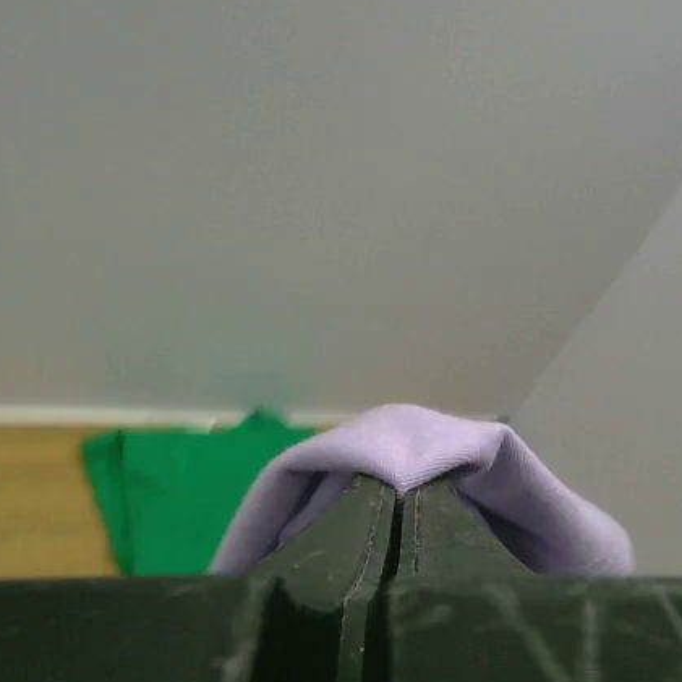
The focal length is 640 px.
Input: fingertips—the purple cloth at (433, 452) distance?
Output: The purple cloth at (433, 452) sits 2.4 centimetres from the gripper's fingertips.
